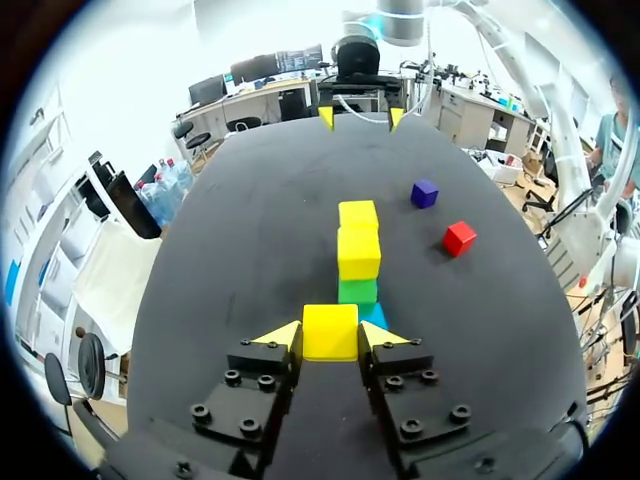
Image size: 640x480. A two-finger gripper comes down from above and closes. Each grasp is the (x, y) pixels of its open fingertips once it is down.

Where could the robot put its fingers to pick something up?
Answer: [[442, 228], [468, 261]]

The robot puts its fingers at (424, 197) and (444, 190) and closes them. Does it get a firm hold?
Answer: No

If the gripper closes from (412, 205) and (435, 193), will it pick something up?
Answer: Yes

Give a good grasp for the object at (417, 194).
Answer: [[409, 186], [439, 210]]

